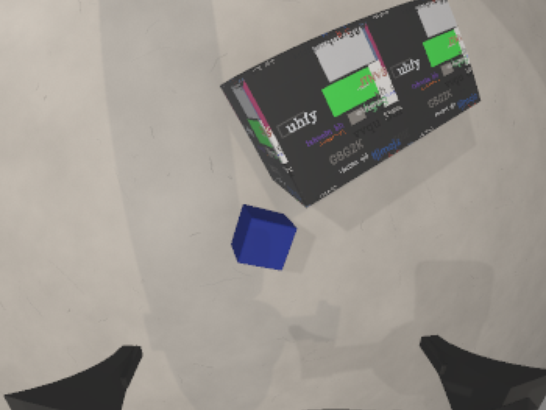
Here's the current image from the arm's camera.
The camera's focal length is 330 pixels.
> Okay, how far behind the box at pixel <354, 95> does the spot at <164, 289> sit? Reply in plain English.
Something like 7.8 cm.
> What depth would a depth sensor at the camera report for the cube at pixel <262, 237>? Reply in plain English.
Estimated at 21.3 cm.
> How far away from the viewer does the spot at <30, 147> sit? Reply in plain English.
Roughly 18.3 cm from the viewpoint.
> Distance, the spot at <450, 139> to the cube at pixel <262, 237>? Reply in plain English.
19.5 cm
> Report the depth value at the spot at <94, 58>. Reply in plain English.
18.0 cm or so.
